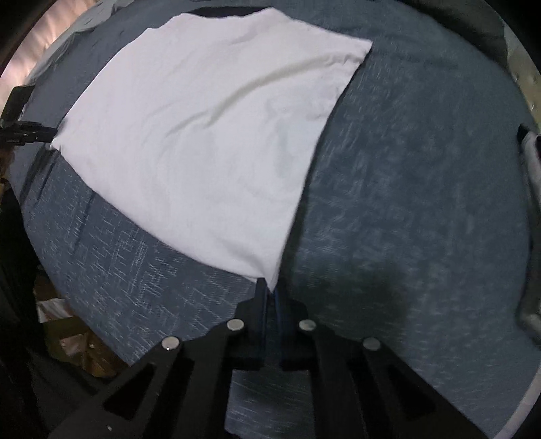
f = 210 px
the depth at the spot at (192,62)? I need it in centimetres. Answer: 23.5 cm
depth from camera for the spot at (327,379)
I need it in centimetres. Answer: 6.2 cm
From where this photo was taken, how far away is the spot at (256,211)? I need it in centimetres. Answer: 18.3 cm
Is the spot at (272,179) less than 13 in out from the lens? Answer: Yes
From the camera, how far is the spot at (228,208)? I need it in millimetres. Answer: 186 mm
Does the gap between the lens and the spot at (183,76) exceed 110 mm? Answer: Yes
